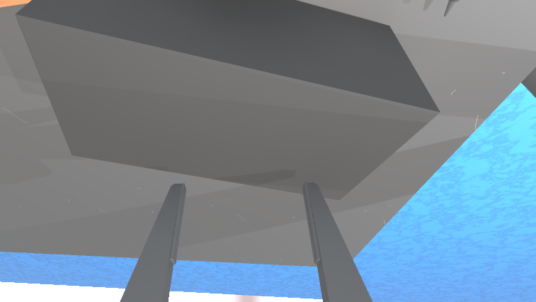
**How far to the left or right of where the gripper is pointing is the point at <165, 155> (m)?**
Left by 0.038 m

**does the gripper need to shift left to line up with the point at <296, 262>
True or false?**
False

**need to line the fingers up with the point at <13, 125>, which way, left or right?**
Left

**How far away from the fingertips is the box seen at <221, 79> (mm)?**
57 mm

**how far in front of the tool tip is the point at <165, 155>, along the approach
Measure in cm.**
1.1 cm

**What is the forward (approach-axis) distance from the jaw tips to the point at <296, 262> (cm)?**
7.4 cm

